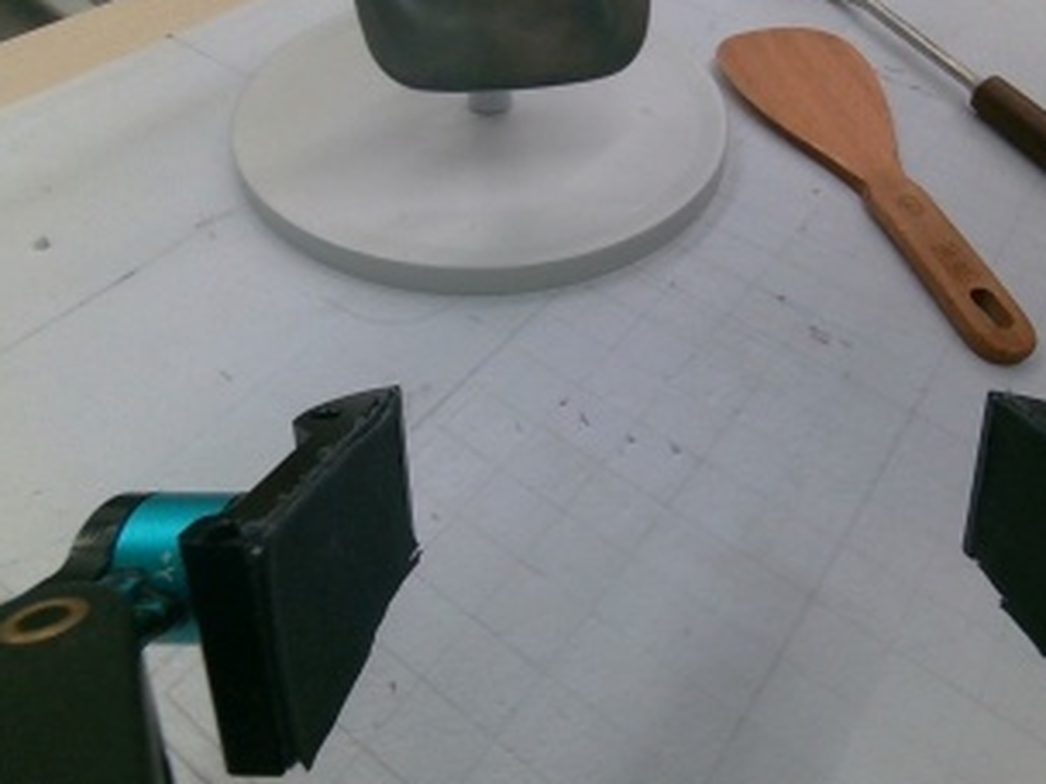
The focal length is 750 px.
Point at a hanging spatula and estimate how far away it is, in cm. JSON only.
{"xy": [500, 32], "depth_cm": 23.5}
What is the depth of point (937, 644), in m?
0.200
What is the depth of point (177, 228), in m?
0.279
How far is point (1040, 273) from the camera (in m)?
0.294
